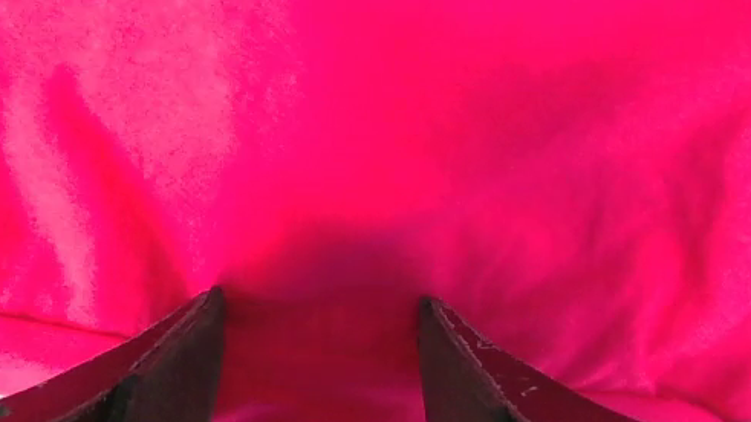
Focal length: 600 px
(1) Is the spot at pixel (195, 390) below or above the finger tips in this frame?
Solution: below
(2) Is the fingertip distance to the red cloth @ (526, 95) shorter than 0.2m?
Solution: yes
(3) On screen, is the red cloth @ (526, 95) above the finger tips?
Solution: yes
